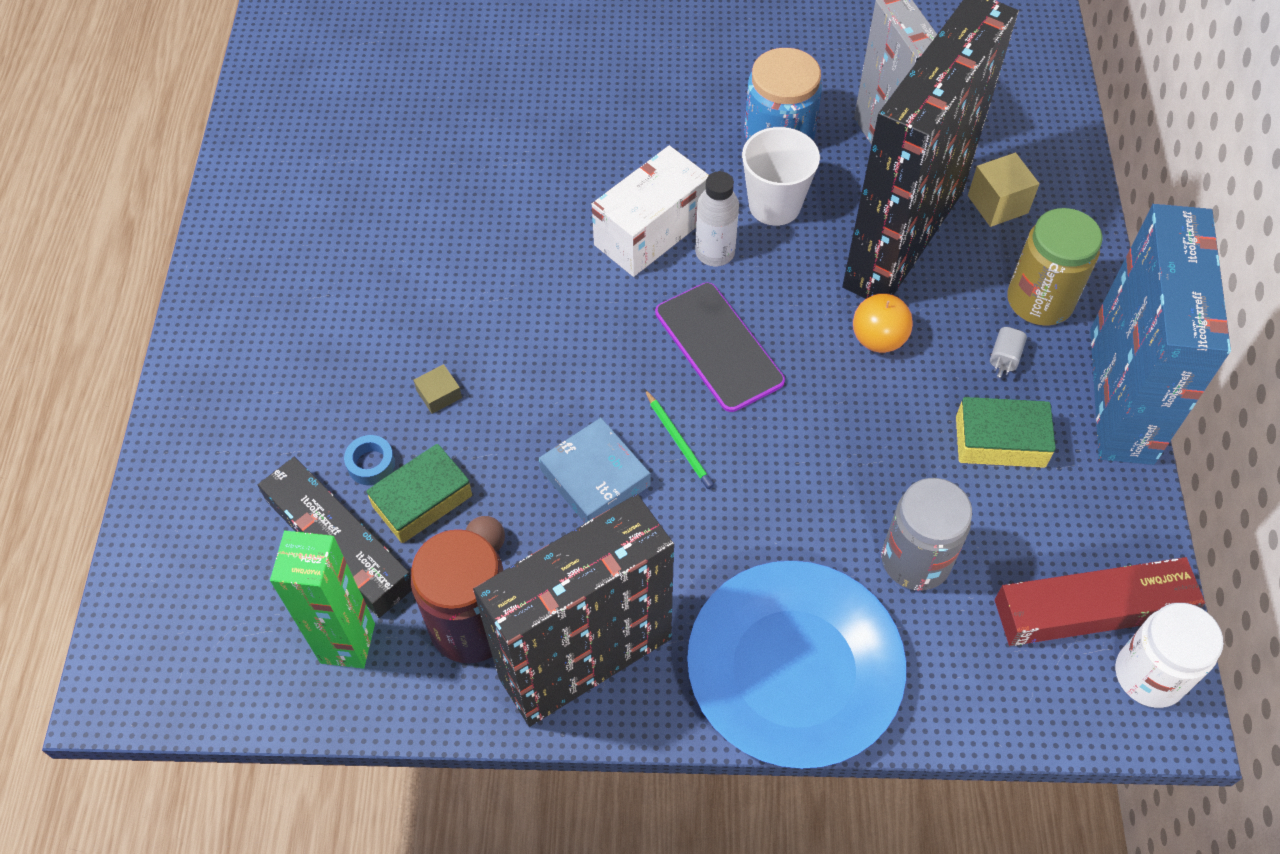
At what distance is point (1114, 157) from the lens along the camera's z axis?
202.1 centimetres

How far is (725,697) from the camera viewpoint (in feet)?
4.00

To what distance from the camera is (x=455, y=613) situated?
3.776 feet

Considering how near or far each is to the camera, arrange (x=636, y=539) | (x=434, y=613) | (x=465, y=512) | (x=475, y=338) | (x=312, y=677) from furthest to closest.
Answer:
(x=475, y=338) → (x=465, y=512) → (x=312, y=677) → (x=434, y=613) → (x=636, y=539)

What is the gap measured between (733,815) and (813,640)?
78.1cm

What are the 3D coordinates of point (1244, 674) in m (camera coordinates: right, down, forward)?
(0.709, 0.290, 1.538)

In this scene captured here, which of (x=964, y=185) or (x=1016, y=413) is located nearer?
(x=1016, y=413)

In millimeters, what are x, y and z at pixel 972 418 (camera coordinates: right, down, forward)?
(340, -9, 1341)

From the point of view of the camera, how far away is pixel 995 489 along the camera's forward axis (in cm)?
134.2

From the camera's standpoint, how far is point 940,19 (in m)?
1.69

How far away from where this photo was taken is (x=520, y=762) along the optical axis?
120.5cm

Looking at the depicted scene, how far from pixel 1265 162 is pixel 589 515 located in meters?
0.89

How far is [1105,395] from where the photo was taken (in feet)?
4.45

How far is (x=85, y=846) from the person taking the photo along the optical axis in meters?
1.93

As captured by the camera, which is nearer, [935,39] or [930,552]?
[930,552]

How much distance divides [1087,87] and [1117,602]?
71.5cm

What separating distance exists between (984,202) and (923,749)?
2.128ft
